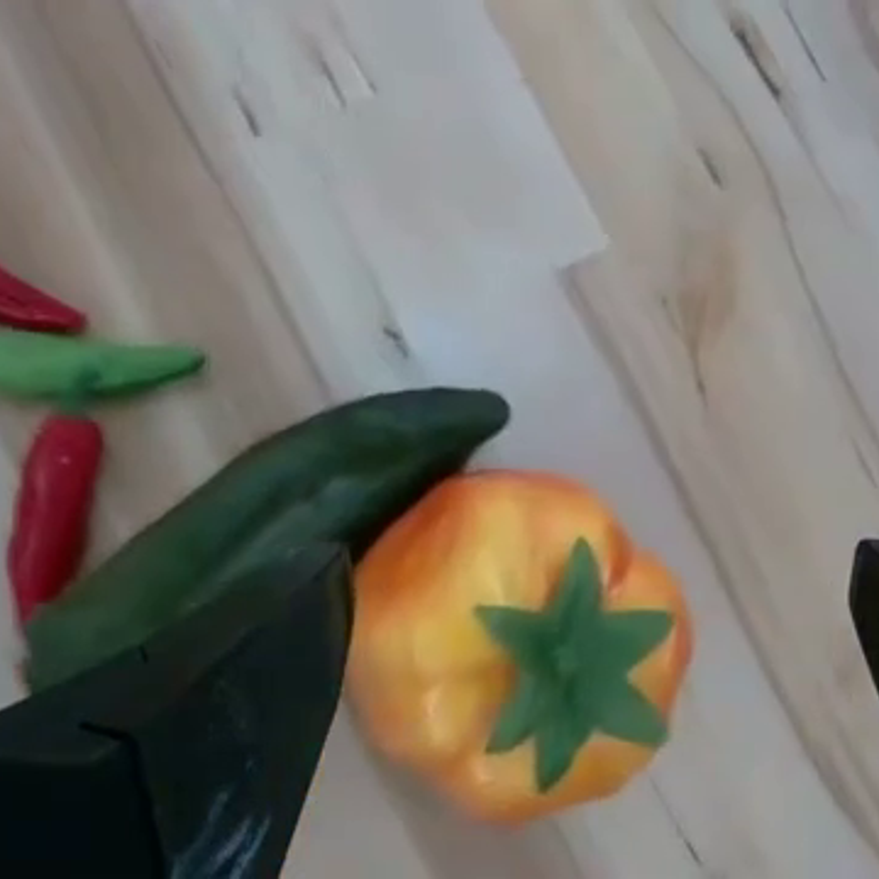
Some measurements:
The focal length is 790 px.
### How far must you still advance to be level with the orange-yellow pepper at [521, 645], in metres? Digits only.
0.039

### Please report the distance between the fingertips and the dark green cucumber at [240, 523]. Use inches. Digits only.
4.3

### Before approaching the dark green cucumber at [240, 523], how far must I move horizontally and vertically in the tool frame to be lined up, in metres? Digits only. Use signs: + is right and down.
-0.080, 0.027

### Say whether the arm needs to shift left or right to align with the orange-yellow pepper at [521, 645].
left

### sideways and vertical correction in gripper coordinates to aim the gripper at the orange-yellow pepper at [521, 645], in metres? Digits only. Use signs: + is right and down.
-0.013, 0.038

